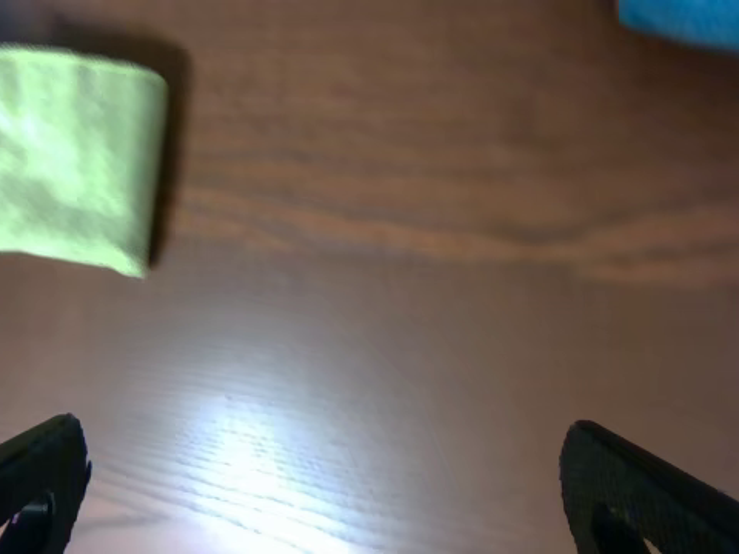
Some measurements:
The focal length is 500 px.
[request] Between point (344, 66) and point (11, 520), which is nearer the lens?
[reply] That would be point (11, 520).
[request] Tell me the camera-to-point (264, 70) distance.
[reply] 28.7cm.
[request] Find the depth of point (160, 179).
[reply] Close to 29.8cm.
